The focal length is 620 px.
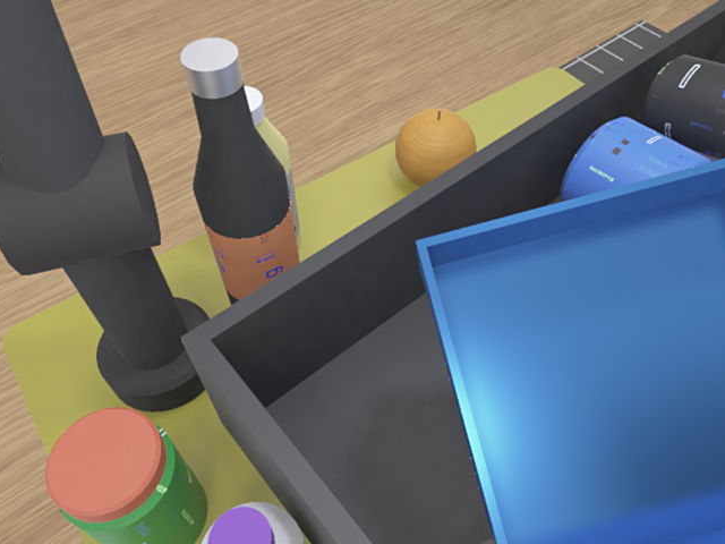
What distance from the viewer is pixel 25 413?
1.144 metres

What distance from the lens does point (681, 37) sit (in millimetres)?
530

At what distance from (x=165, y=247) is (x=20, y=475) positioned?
1.700ft

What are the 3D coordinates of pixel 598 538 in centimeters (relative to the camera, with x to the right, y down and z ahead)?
(12.5, 14.1, 32.4)

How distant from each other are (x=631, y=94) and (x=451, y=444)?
343 mm

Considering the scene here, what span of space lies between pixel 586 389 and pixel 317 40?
1697mm

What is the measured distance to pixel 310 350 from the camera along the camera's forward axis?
1.459 feet

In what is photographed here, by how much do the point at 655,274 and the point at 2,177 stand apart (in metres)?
0.343

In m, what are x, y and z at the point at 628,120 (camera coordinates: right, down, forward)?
(0.204, -0.116, 0.469)

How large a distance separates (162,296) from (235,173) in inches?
3.73

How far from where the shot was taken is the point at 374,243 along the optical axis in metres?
0.407

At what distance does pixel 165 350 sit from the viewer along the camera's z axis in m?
0.429

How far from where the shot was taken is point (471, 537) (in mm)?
398

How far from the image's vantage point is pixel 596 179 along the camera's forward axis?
45.6cm

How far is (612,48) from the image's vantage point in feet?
2.387

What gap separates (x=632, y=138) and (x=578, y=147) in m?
0.083

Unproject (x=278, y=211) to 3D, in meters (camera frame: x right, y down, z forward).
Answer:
(-0.054, -0.039, 0.403)

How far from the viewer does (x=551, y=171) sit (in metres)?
0.527
